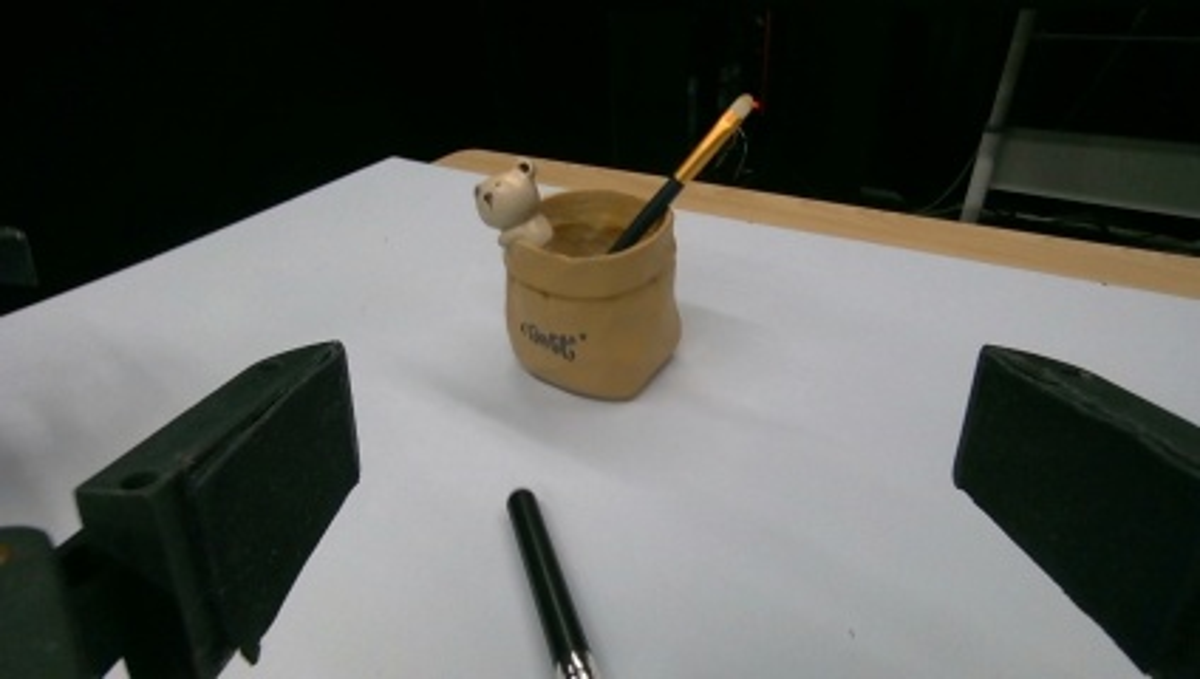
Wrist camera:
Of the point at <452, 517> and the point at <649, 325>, the point at <452, 517> is lower.
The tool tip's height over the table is 0.12 metres.
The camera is 0.19 metres above the table.
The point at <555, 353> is 0.03 metres above the table.
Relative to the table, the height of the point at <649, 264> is 0.07 metres.
